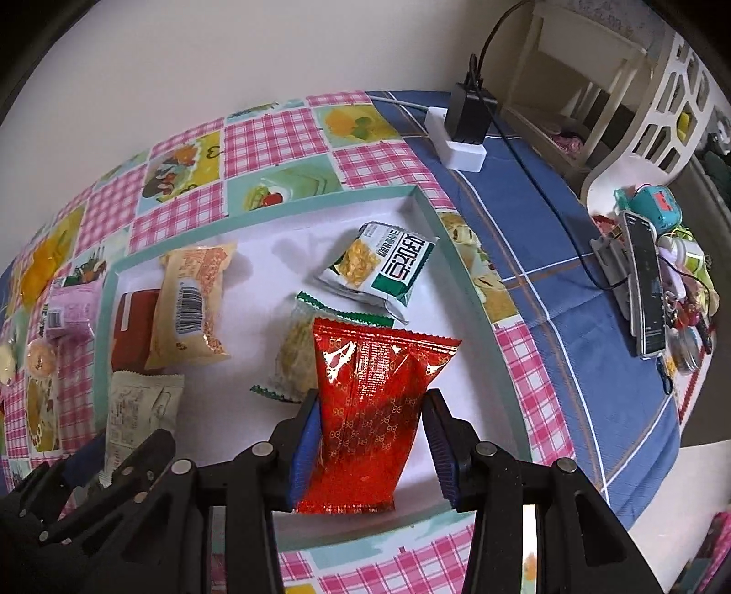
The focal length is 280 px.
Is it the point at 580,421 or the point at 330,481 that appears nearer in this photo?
the point at 330,481

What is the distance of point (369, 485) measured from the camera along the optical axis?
0.121 metres

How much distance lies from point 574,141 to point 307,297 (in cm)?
65.0

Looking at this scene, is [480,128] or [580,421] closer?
[580,421]

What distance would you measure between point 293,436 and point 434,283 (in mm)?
160

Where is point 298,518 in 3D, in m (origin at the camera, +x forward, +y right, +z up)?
(0.142, -0.046, -0.125)

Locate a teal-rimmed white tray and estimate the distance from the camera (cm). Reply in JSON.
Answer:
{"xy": [460, 283], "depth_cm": 19.2}

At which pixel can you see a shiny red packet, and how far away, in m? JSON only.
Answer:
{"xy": [370, 407], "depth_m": 0.112}

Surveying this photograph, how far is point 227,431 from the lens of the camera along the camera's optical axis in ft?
0.525

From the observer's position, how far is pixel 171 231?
8.78 inches

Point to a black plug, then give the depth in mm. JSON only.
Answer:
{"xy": [462, 133], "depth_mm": 245}

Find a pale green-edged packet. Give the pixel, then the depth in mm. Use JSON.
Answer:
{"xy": [297, 357], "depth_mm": 158}

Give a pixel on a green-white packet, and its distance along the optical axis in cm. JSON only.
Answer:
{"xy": [379, 270], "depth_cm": 18.1}

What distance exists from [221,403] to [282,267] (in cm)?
11.1

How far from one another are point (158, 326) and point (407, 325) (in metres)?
0.168

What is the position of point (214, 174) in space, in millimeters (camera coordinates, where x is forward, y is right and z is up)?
(254, -178, 168)

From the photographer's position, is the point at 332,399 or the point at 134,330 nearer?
the point at 332,399

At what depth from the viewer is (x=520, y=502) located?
0.051 m

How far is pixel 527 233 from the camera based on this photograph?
24.8cm

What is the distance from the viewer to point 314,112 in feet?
1.001

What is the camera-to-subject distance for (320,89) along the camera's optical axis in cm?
32.3

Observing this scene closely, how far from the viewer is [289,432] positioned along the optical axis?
0.278 ft
